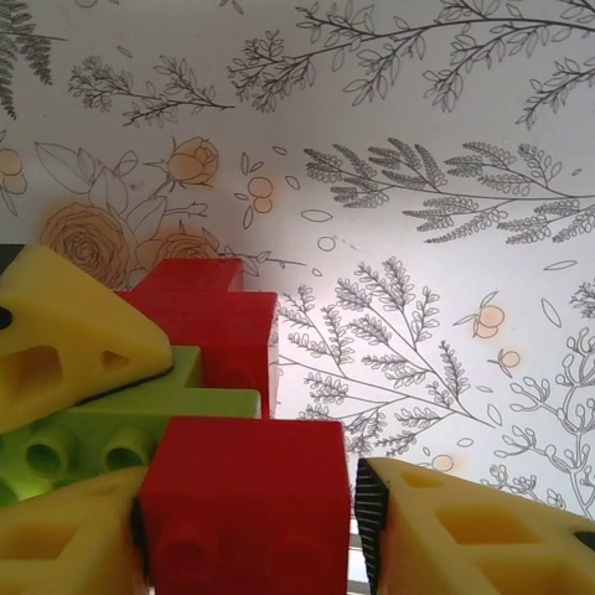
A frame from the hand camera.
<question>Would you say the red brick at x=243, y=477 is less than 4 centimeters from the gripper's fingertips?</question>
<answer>Yes</answer>
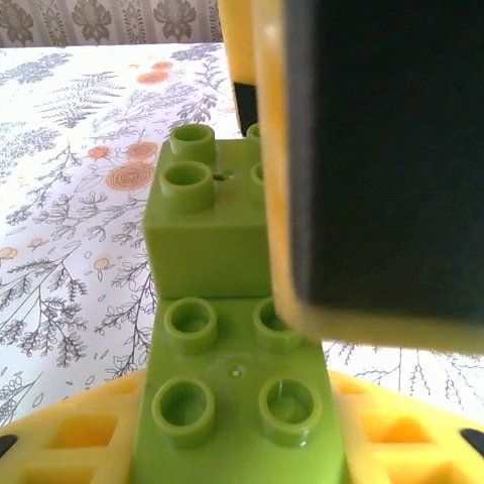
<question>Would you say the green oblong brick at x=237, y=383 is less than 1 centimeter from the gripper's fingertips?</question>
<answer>No</answer>
